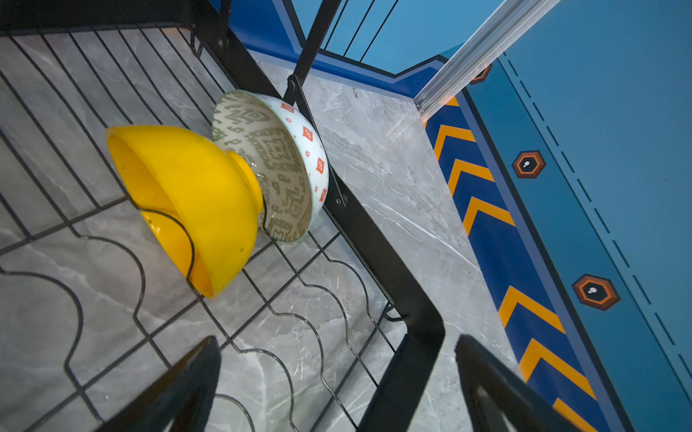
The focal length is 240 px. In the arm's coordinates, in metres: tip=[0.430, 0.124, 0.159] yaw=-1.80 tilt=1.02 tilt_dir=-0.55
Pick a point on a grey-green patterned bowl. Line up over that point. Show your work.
Grey-green patterned bowl: pixel (287, 164)
Where the gripper would land: (263, 346)
Error right in the image ≈ -0.007 m, ignoring height (the point only appears right of the landing spot because of the viewpoint)
Error up in the image ≈ 0.152 m
Image right, in the arm's axes = (cos(yaw), sin(yaw)) = (cos(-1.80), sin(-1.80)) = (-0.227, -0.974)
Image up, in the arm's axes = (-sin(yaw), cos(yaw)) = (0.974, -0.227)
Move = error right · image right + error up · image up = -0.007 · (-0.227, -0.974) + 0.152 · (0.974, -0.227) = (0.150, -0.028) m
Goal = tip + move = (0.430, 0.124) + (0.150, -0.028) = (0.580, 0.096) m
Distance to move = √(0.150² + (-0.028)²) = 0.153 m
Lined up to begin with (within 0.02 m)? 0.153 ≥ 0.02, so no
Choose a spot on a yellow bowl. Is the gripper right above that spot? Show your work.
Yellow bowl: pixel (187, 194)
Where the gripper would land: (263, 346)
Error right in the image ≈ -0.070 m
Error up in the image ≈ 0.064 m
Image right, in the arm's axes = (cos(yaw), sin(yaw)) = (cos(-1.80), sin(-1.80)) = (-0.227, -0.974)
Image up, in the arm's axes = (-sin(yaw), cos(yaw)) = (0.974, -0.227)
Move = error right · image right + error up · image up = -0.070 · (-0.227, -0.974) + 0.064 · (0.974, -0.227) = (0.078, 0.054) m
Goal = tip + move = (0.430, 0.124) + (0.078, 0.054) = (0.508, 0.178) m
Distance to move = √(0.078² + 0.054²) = 0.095 m
Lined up (within 0.02 m)? 0.095 ≥ 0.02, so no
